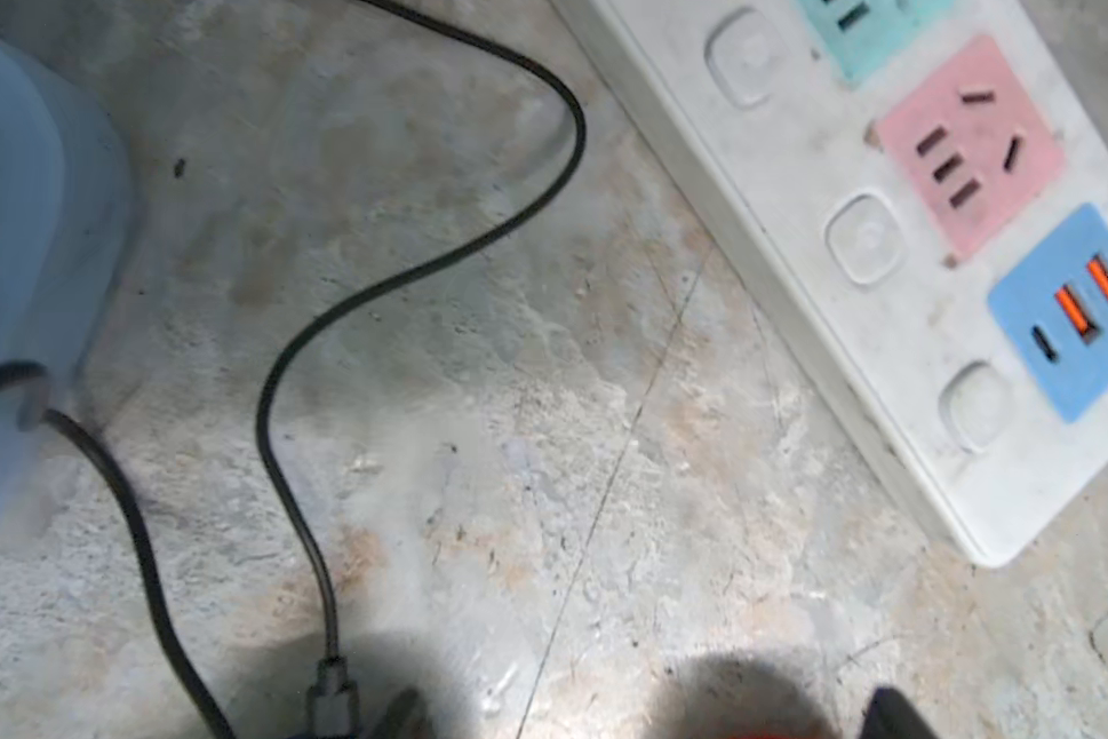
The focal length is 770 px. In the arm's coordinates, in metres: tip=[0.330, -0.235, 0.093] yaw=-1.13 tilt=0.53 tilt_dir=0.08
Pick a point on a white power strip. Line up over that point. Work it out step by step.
White power strip: pixel (810, 34)
Going straight down, the gripper lands at: (575, 526)
Error right in the picture ≈ 0.044 m
Error up in the picture ≈ 0.099 m
Picture right, in the arm's axes = (cos(yaw), sin(yaw)) = (cos(-1.13), sin(-1.13)) = (0.427, -0.904)
Picture up, in the arm's axes = (-sin(yaw), cos(yaw)) = (0.904, 0.427)
Move = error right * picture right + error up * picture up = 0.044 * (0.427, -0.904) + 0.099 * (0.904, 0.427) = (0.108, 0.002) m
New position = tip + move = (0.330, -0.235) + (0.108, 0.002) = (0.438, -0.233) m
Distance to move = sqrt(0.108^2 + 0.002^2) = 0.108 m
Lined up to begin with (within 0.02 m)? 0.108 >= 0.02, so no
